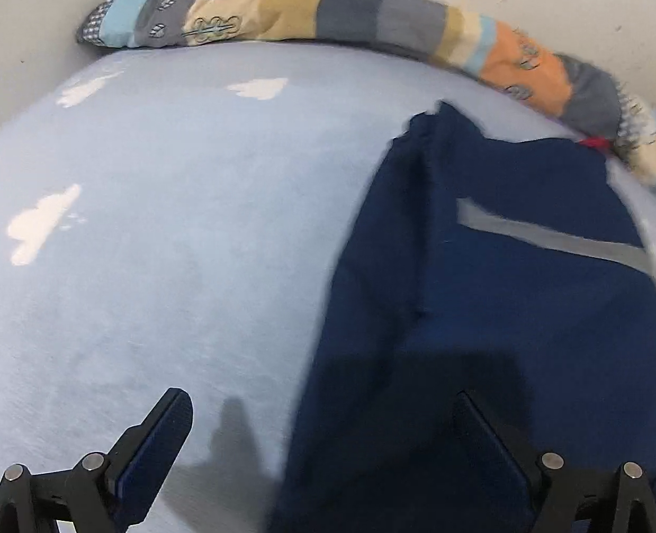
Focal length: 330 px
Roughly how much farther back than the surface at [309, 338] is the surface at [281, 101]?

183 mm

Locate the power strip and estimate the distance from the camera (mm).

I can't answer that: there isn't a power strip in the photo.

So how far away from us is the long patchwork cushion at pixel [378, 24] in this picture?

474 mm

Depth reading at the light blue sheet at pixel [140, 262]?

190 mm

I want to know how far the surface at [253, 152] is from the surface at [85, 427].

247 mm

